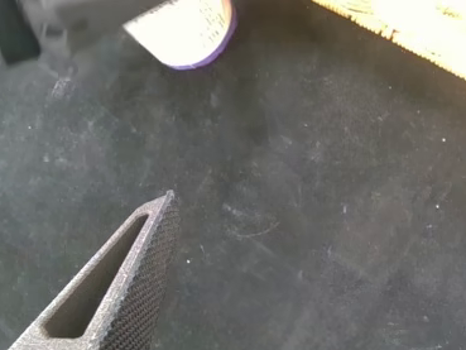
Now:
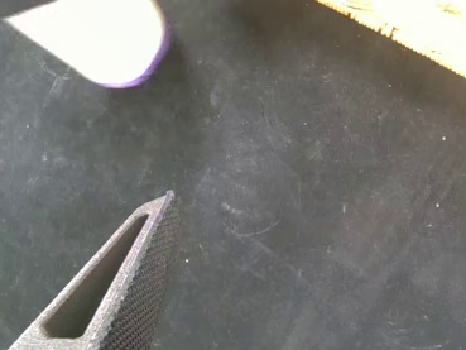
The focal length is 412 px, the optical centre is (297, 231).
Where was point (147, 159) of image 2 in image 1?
[148, 161]
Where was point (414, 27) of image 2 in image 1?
[414, 29]
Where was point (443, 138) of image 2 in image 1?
[444, 139]
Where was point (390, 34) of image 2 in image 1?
[391, 36]
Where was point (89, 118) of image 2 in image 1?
[90, 119]
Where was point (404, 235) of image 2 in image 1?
[404, 236]
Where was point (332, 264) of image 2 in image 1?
[333, 265]
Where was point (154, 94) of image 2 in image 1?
[155, 95]
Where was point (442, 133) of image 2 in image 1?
[442, 134]
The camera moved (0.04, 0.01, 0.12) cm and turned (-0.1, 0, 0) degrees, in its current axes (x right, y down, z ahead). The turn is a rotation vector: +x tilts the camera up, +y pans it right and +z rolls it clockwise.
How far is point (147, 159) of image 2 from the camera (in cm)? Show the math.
In image 1: (148, 161)
Lens distortion: small
Corrected for the turn = (148, 161) rotated by (0.1, 0, 0) degrees = (148, 160)
Shift in x = 148 − 147 = 1 px, too small to triangulate
Estimated depth ≈ 28.2 cm
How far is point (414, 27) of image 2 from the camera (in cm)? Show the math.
In image 1: (414, 29)
Lens distortion: small
Corrected for the turn = (414, 29) rotated by (0.1, 0, 0) degrees = (414, 28)
Shift in y = 28 − 27 = 1 px, too small to triangulate
Estimated depth ≈ 22.1 cm
